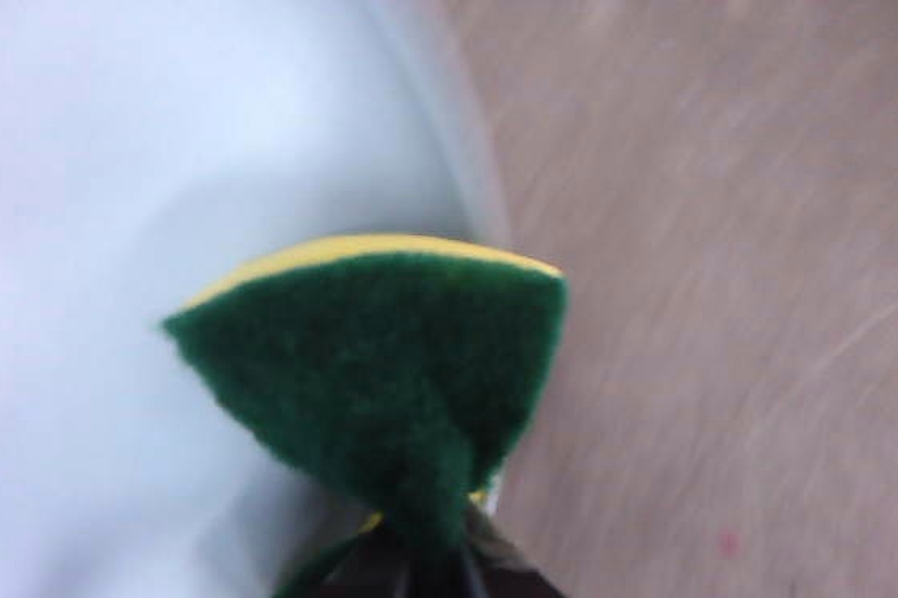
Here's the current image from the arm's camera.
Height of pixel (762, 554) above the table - 0mm
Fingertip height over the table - 136mm
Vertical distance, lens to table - 265mm
